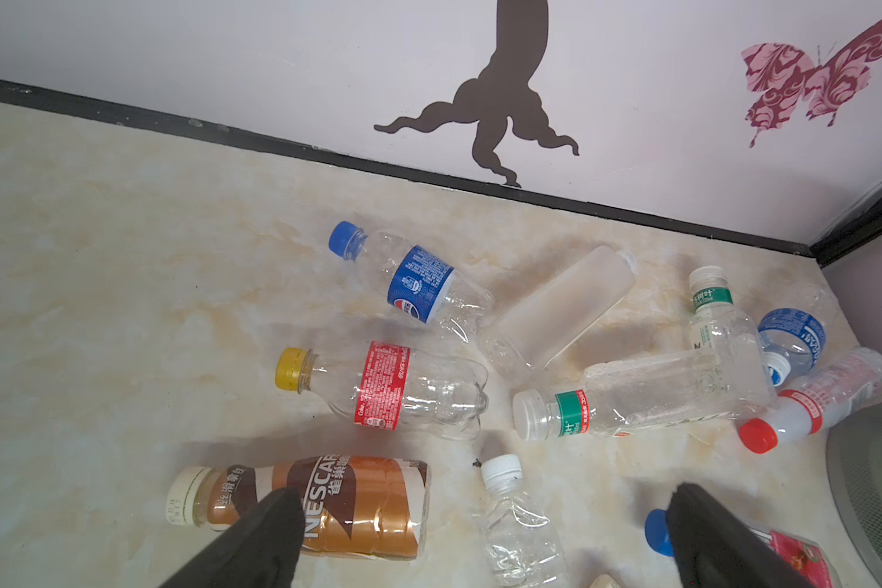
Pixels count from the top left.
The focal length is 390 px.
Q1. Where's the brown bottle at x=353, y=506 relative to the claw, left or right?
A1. left

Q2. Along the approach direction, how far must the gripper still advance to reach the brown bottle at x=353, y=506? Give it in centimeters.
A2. 10.1

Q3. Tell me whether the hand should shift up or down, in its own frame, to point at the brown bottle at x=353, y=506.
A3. down

